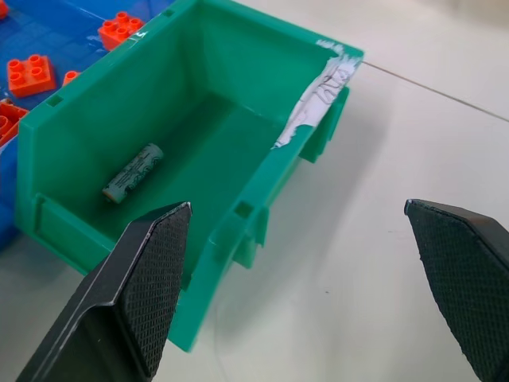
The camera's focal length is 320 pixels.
Measuring in pixels up from the bottom edge of the photo, is the silver-grey battery located at [141, 165] at a greater height than the orange brick located at [30, 77]? Format: JSON
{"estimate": "no"}

Viewing this photo the right way up, on which side of the silver-grey battery located at [141, 165] does the orange brick located at [30, 77] appear: left or right? Format: JSON
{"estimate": "left"}

With y measured upward from the image's bottom edge, which of the orange brick located at [30, 77] or the silver-grey battery located at [141, 165] comes first when sorting by y ascending? Format: JSON
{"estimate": "the silver-grey battery"}

Seen from the camera, is the motion right or left when the hand shifts sideways from where the silver-grey battery located at [141, 165] is to where the orange brick located at [30, 77] is? Format: JSON
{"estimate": "left"}

